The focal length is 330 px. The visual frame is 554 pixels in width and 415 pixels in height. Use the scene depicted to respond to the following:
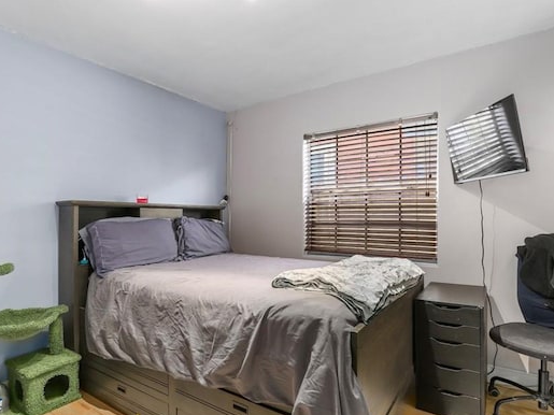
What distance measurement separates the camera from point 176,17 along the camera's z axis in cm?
212

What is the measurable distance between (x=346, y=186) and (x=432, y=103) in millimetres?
995

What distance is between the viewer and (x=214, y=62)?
276cm

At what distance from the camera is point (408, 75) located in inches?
112

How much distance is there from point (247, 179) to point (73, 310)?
84.8 inches

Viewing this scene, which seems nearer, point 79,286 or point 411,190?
point 79,286

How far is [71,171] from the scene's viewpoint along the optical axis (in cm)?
254

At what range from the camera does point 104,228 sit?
235 centimetres

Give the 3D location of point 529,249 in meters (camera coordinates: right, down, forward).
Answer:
(1.64, 0.28, 2.20)

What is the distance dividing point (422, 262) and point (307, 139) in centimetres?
160

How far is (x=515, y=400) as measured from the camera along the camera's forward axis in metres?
1.98

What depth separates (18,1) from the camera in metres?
1.95

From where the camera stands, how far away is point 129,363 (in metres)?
1.99

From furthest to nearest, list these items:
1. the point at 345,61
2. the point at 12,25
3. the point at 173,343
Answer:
the point at 345,61, the point at 12,25, the point at 173,343

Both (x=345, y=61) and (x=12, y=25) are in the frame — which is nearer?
(x=12, y=25)

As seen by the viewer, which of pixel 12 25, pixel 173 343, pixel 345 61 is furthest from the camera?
pixel 345 61

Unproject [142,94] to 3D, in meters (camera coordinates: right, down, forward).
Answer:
(-1.25, -1.06, 3.06)

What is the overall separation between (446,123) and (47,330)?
132 inches

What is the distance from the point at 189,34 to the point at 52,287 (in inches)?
82.4

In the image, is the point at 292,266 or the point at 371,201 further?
the point at 371,201

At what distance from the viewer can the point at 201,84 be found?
320cm

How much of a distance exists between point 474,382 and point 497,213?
1.20 metres

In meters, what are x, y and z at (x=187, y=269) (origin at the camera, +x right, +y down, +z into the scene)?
(-0.63, 0.44, 2.33)
